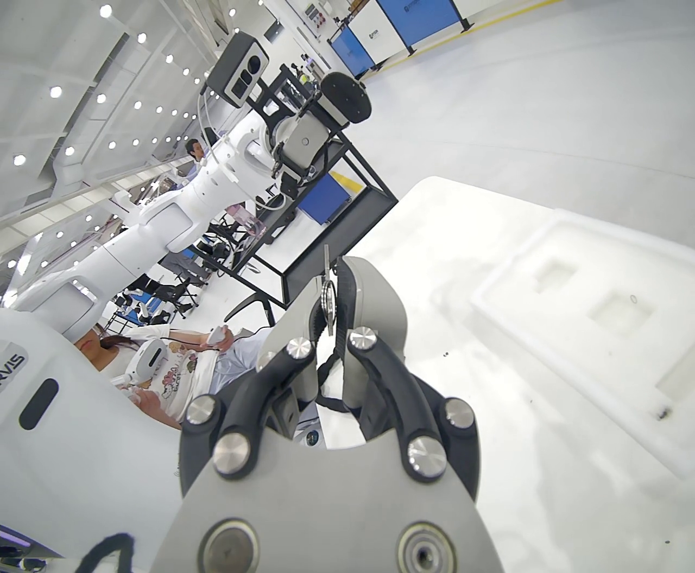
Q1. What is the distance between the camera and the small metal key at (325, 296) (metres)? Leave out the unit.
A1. 0.11

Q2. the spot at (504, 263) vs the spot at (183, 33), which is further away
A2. spot at (183, 33)

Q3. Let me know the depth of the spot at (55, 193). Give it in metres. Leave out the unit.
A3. 4.26

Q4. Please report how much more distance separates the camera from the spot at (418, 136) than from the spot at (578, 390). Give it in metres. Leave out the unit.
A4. 1.96

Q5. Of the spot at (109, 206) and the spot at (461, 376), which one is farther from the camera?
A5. spot at (109, 206)

